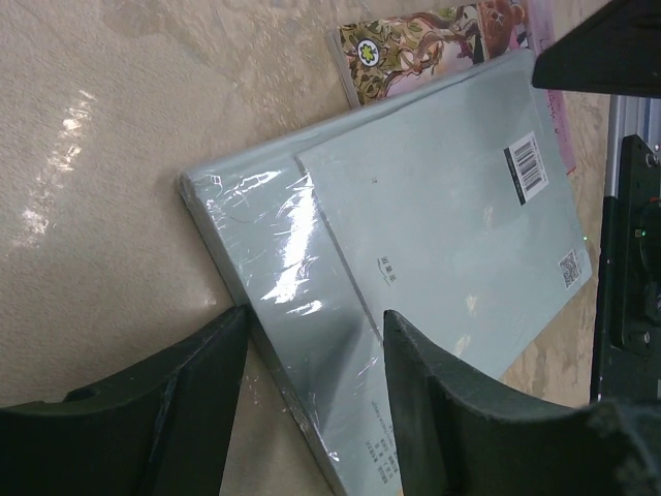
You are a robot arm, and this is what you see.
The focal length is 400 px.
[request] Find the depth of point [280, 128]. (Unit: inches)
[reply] roughly 6.6 in
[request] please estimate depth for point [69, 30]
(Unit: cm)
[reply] roughly 12.5 cm
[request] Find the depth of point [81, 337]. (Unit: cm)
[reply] roughly 12.3 cm
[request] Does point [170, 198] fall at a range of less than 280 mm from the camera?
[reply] yes
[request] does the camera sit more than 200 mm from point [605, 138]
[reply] yes
